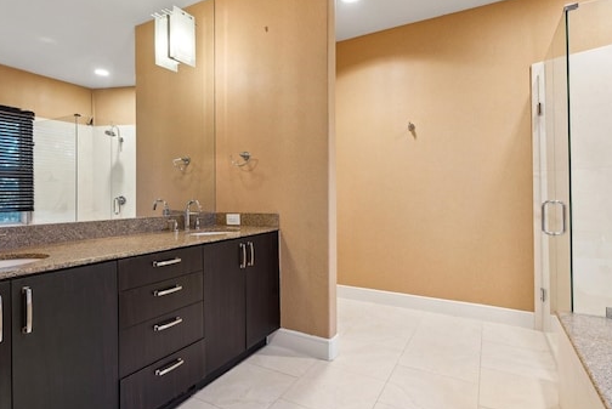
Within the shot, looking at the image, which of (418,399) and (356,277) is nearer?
(418,399)

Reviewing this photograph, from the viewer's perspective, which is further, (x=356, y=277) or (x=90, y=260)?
(x=356, y=277)

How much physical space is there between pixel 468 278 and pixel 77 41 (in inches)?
136

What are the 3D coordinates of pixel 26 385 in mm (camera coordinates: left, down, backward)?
(954, 616, -1061)

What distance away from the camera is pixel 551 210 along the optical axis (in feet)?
8.26

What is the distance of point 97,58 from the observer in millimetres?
1943

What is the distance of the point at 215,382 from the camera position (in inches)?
76.6

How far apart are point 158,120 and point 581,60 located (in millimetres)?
2854

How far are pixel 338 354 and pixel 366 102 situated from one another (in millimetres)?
2383

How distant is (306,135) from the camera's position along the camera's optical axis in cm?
236

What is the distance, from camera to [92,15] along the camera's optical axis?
197cm

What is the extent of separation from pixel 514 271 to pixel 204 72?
308 cm

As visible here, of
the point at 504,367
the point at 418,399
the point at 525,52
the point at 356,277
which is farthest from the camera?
the point at 356,277

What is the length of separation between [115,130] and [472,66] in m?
2.95

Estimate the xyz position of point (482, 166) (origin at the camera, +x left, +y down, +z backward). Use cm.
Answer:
(-151, -33, -301)

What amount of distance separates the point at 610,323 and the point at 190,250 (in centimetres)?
216

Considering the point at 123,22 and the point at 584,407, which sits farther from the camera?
the point at 123,22

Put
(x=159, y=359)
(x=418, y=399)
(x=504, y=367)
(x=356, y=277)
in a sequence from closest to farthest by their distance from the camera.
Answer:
(x=159, y=359) → (x=418, y=399) → (x=504, y=367) → (x=356, y=277)

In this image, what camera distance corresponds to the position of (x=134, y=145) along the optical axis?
2.17 m

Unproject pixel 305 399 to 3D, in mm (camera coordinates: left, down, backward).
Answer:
(12, 1063, -1832)

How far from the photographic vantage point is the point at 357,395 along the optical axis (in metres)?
1.90

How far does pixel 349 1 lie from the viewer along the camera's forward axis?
112 inches

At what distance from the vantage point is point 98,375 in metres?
1.28
